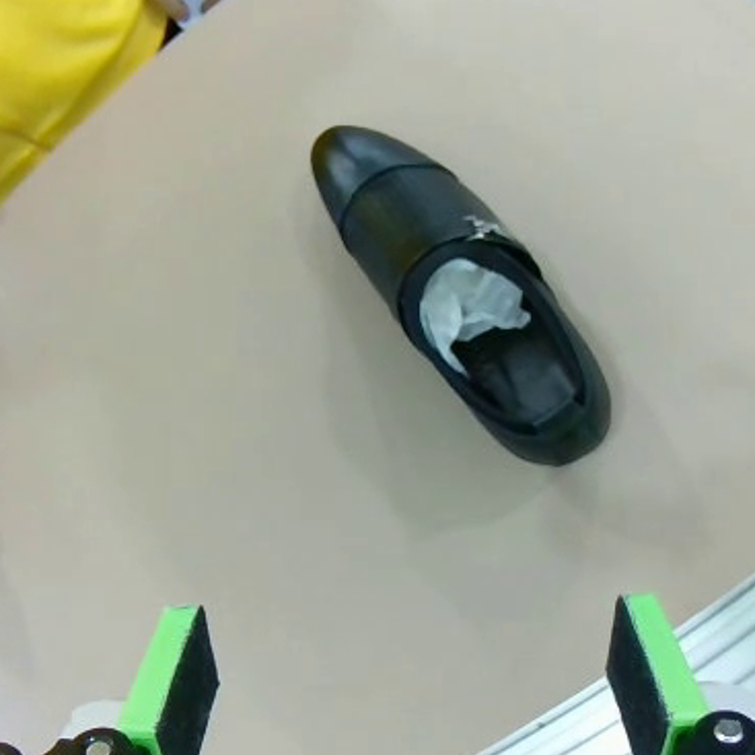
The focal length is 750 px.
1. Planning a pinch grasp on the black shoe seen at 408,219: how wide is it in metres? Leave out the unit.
0.079
